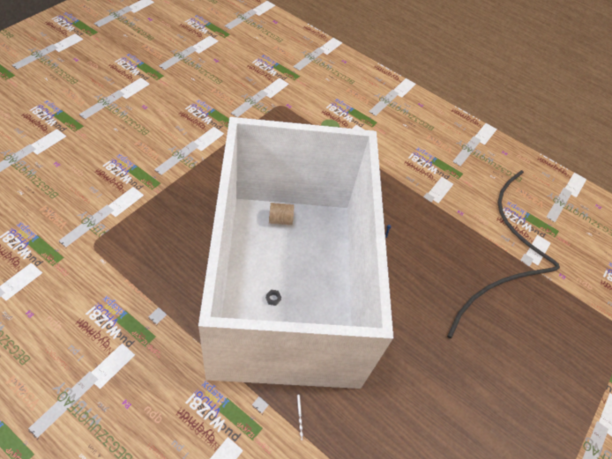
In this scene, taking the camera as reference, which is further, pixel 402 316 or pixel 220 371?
pixel 402 316

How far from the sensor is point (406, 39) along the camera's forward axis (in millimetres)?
2438

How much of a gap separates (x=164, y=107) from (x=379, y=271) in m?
0.550

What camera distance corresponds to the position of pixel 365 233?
67.7 cm

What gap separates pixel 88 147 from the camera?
85.5 centimetres

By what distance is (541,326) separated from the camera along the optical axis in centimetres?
76.3

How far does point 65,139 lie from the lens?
85.9cm

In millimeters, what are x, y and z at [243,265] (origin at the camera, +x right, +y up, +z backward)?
(-91, -53, -760)

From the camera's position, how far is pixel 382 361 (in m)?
0.705

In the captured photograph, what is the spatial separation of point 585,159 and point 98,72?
191.5cm

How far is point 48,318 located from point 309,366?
0.352 meters

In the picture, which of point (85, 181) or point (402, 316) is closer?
point (402, 316)

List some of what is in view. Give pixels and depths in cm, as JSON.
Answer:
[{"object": "cylinder", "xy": [281, 213], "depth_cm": 78.4}]

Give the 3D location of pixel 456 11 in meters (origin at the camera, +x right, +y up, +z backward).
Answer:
(0.769, 1.119, -2.623)

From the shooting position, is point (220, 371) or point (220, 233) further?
point (220, 371)

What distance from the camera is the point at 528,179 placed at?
3.047ft

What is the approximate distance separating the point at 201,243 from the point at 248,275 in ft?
0.292

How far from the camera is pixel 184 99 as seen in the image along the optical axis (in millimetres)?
944
